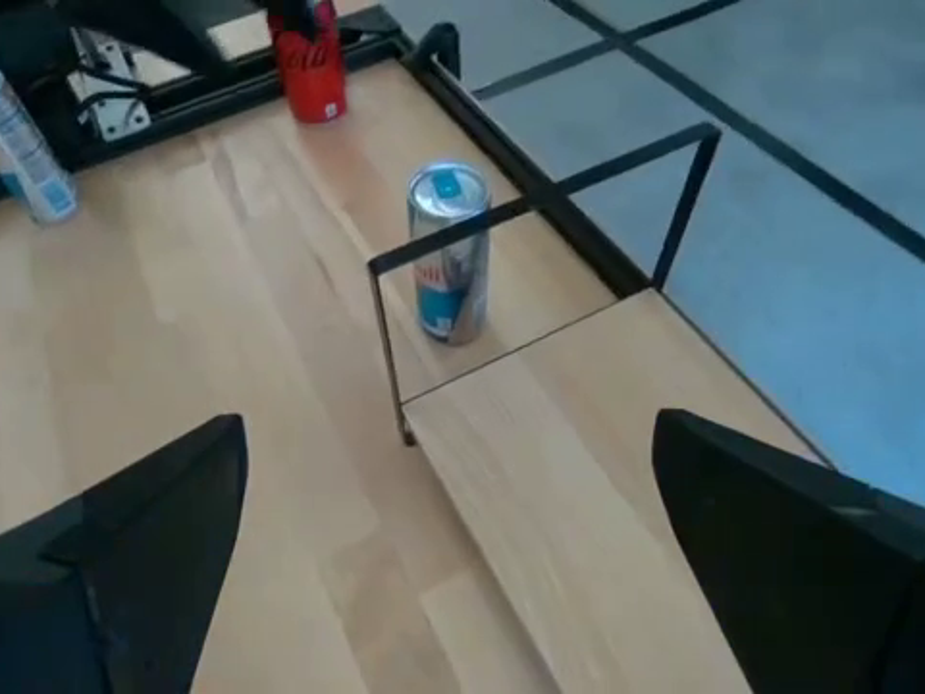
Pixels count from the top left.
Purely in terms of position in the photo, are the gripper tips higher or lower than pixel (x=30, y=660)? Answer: higher
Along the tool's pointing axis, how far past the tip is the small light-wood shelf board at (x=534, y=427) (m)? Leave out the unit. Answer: 0.245
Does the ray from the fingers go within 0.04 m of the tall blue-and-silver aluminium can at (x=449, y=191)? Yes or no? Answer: yes
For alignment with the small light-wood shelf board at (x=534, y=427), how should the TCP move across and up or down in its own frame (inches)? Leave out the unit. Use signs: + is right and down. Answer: 3.1, 4.8
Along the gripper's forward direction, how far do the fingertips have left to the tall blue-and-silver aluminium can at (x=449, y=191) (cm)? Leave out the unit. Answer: 29.5
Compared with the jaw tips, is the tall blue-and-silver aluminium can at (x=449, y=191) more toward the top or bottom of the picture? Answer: top
